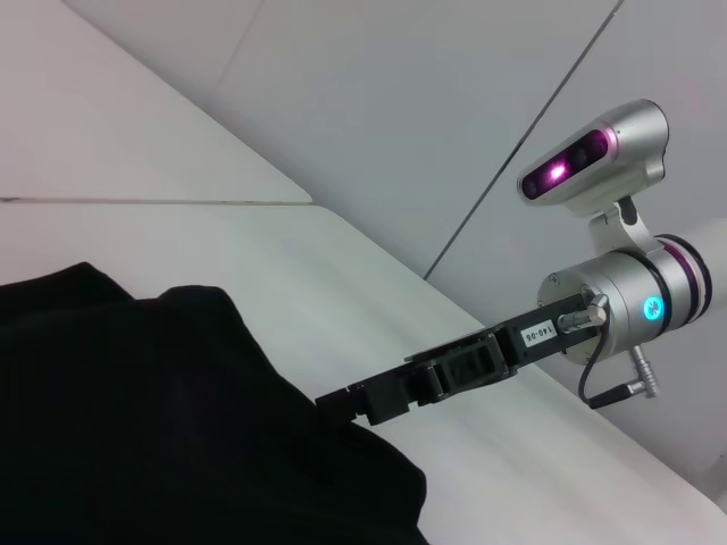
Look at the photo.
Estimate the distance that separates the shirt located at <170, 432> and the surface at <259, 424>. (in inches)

Estimated: 2.2 inches.

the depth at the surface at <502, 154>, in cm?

Close to 81.0 centimeters.

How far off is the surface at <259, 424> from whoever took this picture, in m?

Around 0.369 meters.

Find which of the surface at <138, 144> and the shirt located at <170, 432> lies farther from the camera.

That's the surface at <138, 144>.

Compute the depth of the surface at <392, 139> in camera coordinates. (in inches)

Approximately 33.5 inches.

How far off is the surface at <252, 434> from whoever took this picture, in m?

Roughly 0.360 meters from the viewpoint.

